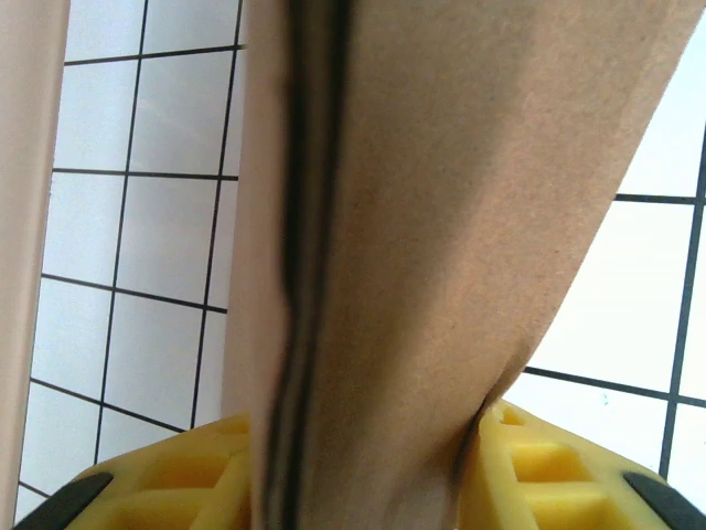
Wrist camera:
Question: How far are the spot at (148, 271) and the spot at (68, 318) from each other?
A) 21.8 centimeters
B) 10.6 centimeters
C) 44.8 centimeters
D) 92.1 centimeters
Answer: B

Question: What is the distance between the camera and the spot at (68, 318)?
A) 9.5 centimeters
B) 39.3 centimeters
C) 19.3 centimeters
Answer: B

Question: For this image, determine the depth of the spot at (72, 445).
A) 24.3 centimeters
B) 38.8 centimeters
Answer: B

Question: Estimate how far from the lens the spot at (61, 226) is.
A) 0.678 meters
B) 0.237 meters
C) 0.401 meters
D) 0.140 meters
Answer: C

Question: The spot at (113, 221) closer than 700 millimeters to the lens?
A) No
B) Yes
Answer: B

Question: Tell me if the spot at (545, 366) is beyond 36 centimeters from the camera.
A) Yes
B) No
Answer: B

